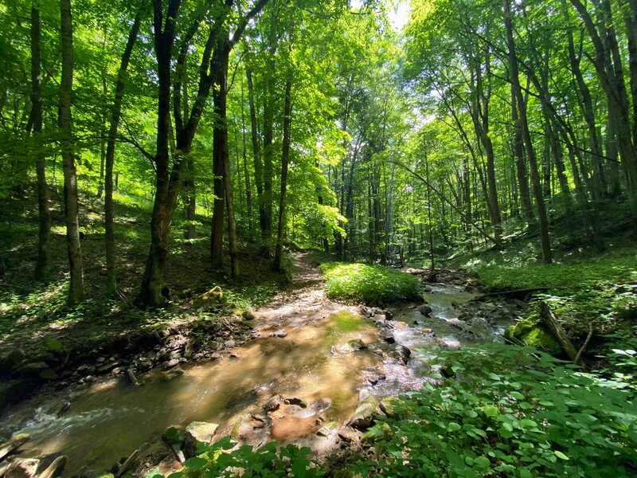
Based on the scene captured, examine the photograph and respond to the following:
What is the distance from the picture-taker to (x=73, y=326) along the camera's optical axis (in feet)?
18.2

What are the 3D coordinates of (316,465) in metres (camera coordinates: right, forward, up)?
(-0.02, 2.37, -1.99)

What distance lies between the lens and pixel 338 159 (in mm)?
12695

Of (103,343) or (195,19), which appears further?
(195,19)

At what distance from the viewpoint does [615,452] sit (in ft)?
5.52

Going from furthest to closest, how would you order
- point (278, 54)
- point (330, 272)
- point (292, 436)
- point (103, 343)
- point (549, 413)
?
point (330, 272) → point (278, 54) → point (103, 343) → point (292, 436) → point (549, 413)

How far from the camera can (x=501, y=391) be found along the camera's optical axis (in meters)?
2.70

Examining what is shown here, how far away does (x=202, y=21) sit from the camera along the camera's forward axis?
6617 millimetres

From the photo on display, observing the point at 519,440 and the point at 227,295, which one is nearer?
the point at 519,440

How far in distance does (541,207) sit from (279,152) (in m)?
10.2

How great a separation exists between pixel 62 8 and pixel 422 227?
115ft

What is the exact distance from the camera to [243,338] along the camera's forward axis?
6027mm

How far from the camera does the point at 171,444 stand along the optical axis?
302 centimetres

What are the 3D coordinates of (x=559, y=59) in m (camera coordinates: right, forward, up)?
(11.05, 12.38, 8.24)

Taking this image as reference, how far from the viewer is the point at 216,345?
5637 mm

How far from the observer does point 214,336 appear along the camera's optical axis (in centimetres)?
594

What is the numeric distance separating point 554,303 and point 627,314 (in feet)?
3.73

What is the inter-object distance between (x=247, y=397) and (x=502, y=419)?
10.6 ft

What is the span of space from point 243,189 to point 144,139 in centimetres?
961

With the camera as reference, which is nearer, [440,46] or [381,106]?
[440,46]

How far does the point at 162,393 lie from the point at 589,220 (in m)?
14.4

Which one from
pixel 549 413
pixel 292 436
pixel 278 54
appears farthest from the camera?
pixel 278 54

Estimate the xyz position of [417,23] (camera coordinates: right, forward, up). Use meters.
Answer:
(4.44, 12.08, 9.64)
